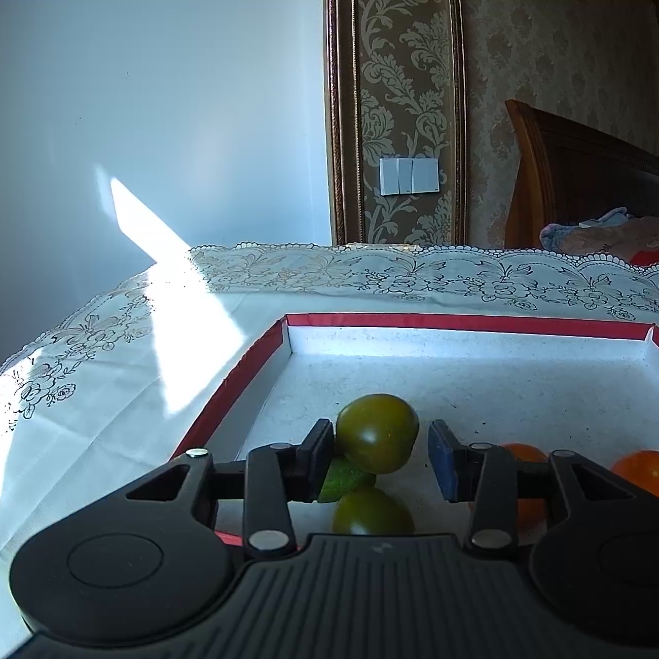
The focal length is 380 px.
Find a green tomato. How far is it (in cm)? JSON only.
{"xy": [376, 433], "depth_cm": 13.7}
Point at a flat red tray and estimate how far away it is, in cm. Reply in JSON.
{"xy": [467, 322], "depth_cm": 28.0}
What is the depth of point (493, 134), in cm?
100.9
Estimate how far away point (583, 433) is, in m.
0.206
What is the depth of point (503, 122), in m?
1.011
